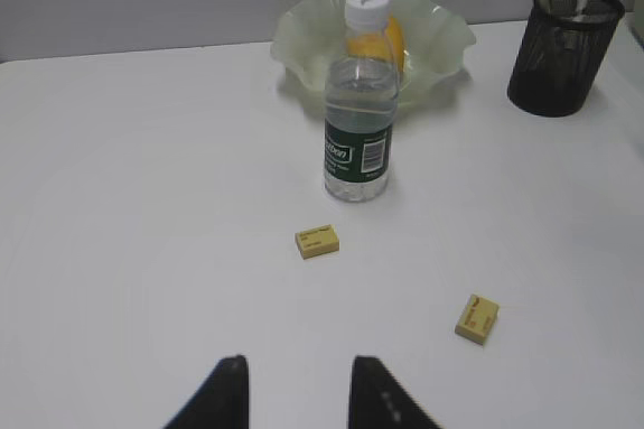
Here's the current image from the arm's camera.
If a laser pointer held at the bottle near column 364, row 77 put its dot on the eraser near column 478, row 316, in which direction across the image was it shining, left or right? right
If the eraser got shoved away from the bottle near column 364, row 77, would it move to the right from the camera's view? yes
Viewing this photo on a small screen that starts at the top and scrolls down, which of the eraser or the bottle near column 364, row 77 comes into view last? the eraser
